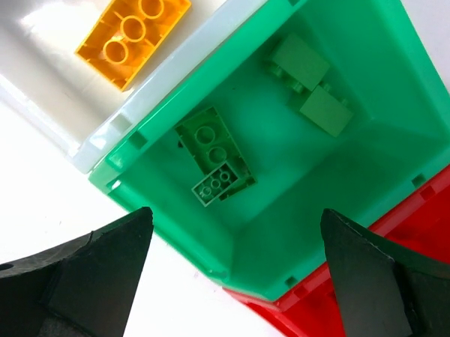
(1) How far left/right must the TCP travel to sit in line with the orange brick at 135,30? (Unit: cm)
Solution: It's 5.8 cm to the left.
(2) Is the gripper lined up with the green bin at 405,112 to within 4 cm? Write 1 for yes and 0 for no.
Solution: 0
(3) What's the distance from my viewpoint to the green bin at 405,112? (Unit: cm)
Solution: Looks like 16.8 cm.
